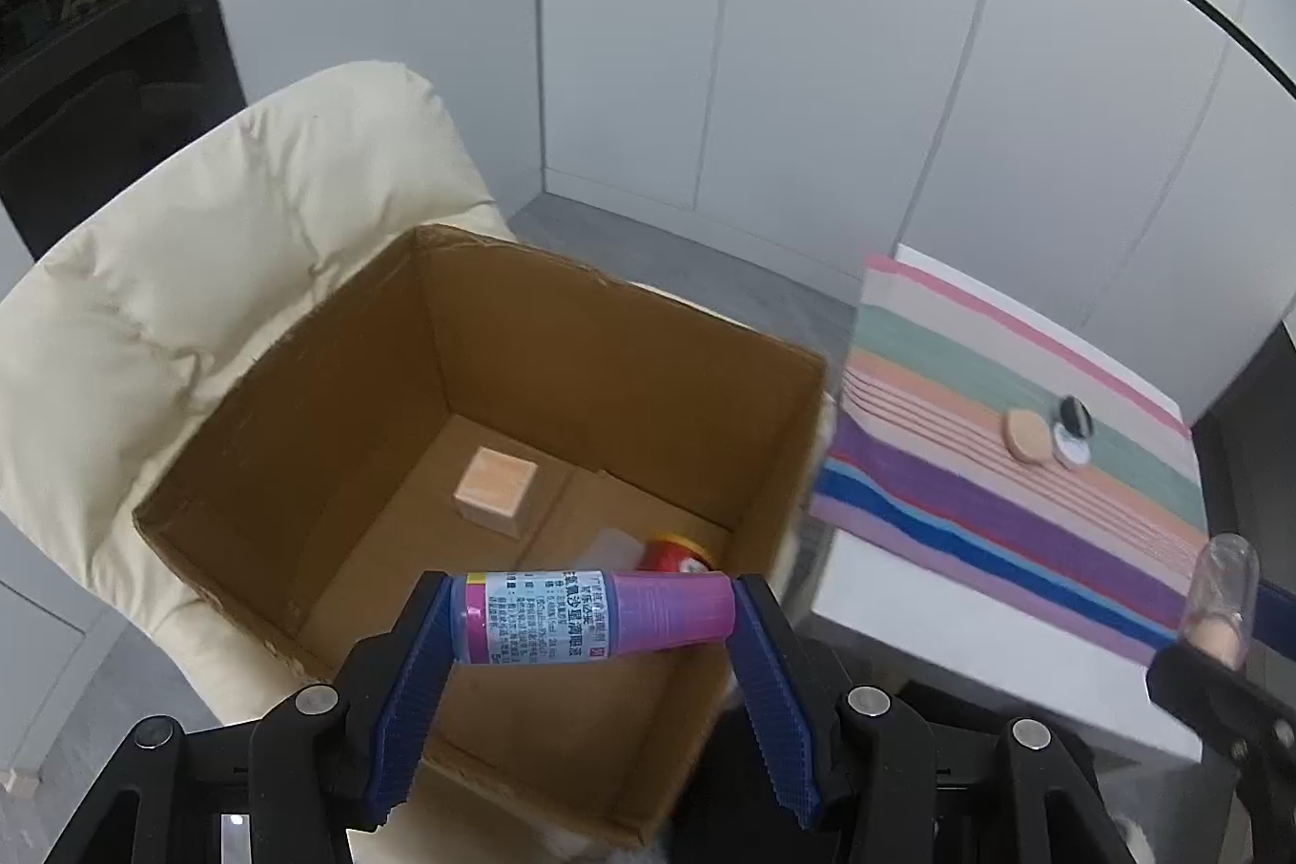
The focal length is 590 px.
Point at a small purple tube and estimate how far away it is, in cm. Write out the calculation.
Location: (568, 613)
Edge pixels: (592, 570), (594, 660)
Span in the image = sqrt((594 - 592)**2 + (660 - 570)**2) = 90 px
Actual span ~ 1.8 cm
Depth = focal length * actual span / span in the image = 590 * 1.8 / 90 = 11.8 cm
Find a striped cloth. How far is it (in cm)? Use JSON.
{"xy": [981, 364], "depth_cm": 55.8}
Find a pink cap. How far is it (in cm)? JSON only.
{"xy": [664, 609], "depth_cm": 11.2}
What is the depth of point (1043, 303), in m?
0.940
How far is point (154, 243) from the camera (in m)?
0.332
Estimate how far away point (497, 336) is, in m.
0.433
